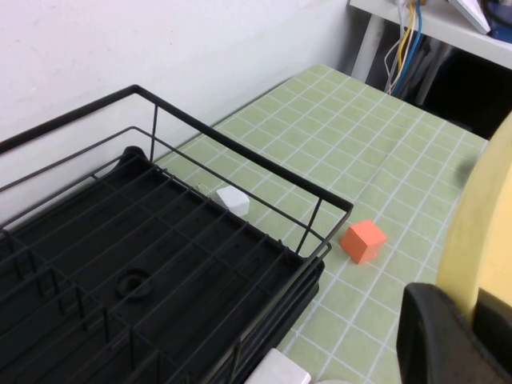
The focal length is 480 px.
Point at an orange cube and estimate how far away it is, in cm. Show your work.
Position in the image: (363, 239)
Edges: (349, 226), (376, 255)
Span in pixels = √((376 − 349)² + (255 − 226)²) = 40 px
Actual span ≈ 5.2 cm
Depth = focal length × actual span / span in pixels = 480 × 5.2 / 40 = 62.4 cm
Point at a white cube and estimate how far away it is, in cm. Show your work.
Position in the image: (230, 198)
Edges: (218, 190), (248, 209)
Span in pixels = √((248 − 218)² + (209 − 190)²) = 36 px
Actual span ≈ 4.7 cm
Depth = focal length × actual span / span in pixels = 480 × 4.7 / 36 = 62.7 cm
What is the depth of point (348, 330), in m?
0.541
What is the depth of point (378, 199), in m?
0.707
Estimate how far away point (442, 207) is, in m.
0.710
